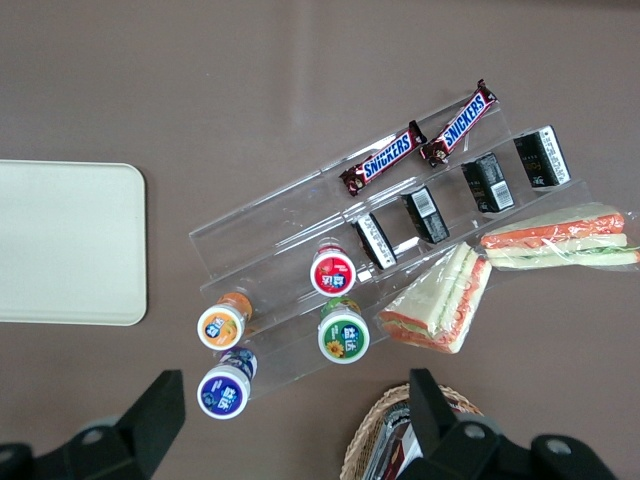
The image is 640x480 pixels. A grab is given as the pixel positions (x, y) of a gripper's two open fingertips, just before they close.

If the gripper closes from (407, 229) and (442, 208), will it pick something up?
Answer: Yes

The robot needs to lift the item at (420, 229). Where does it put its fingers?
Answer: [[407, 225], [440, 207]]

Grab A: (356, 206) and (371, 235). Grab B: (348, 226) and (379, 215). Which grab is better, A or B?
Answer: B

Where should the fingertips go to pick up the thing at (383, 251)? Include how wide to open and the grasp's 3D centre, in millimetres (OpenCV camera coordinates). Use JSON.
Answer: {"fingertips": [[358, 251], [387, 232]], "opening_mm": 46, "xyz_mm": [65, 1, 519]}

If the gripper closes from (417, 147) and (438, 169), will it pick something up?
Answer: No

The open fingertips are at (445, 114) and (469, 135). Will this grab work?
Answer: Yes

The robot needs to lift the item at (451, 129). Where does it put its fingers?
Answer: [[443, 117], [467, 138]]

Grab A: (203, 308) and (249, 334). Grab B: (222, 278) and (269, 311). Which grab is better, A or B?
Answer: A

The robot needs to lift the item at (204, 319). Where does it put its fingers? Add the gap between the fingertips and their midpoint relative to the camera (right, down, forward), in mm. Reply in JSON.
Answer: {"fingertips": [[203, 302], [248, 340]], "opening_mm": 76, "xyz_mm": [-128, 105, 500]}

